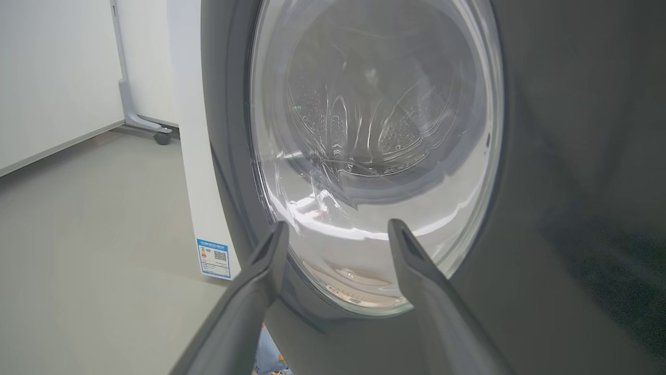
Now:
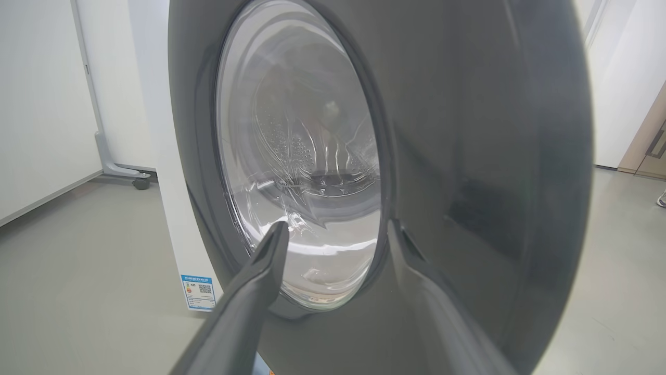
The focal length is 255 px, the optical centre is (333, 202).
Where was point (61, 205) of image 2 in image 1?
[83, 154]
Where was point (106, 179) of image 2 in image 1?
[128, 130]
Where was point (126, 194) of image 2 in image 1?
[147, 147]
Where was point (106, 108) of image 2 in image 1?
[127, 54]
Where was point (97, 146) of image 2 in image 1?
[120, 94]
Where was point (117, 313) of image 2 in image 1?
[130, 270]
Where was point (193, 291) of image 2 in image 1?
[208, 257]
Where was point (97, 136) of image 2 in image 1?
[120, 84]
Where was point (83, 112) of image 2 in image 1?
[104, 57]
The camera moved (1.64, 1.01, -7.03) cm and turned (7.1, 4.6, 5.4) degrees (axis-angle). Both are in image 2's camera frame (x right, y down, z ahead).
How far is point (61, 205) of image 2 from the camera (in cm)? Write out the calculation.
Match in image 1: (83, 154)
Lens distortion: too large to triangulate
Depth by eye: about 92.8 cm
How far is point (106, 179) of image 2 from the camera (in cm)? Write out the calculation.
Match in image 1: (128, 130)
Lens distortion: too large to triangulate
Depth by eye: about 110.6 cm
